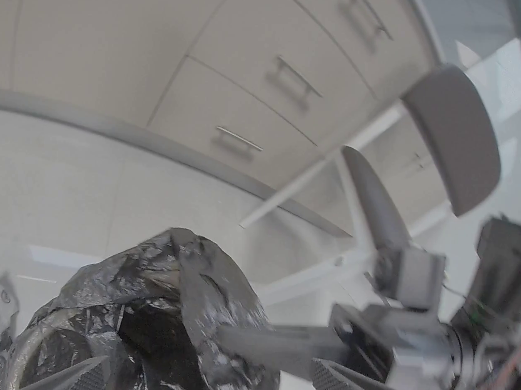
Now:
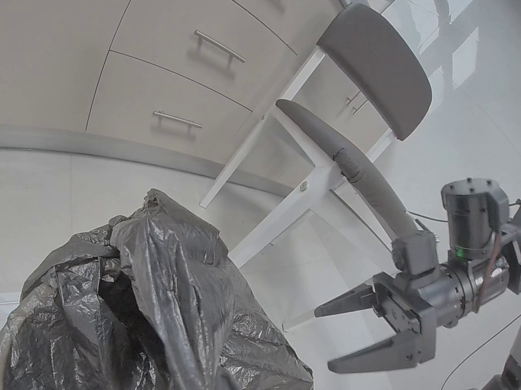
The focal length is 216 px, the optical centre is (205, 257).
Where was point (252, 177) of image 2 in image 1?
[299, 206]
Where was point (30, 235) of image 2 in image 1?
[71, 219]
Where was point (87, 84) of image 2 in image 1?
[157, 84]
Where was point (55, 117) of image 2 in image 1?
[120, 107]
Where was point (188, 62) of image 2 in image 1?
[263, 84]
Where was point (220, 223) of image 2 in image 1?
[255, 247]
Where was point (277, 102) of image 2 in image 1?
[343, 148]
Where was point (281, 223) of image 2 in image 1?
[307, 287]
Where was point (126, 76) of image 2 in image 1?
[198, 85]
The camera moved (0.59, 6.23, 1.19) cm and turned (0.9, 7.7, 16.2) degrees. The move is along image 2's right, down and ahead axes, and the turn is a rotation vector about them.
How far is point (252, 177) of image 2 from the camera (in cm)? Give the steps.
In image 1: (299, 206)
Lens distortion: too large to triangulate
Depth ≈ 93.2 cm
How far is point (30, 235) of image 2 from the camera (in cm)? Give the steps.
In image 1: (71, 219)
Lens distortion: too large to triangulate
Depth ≈ 37.7 cm
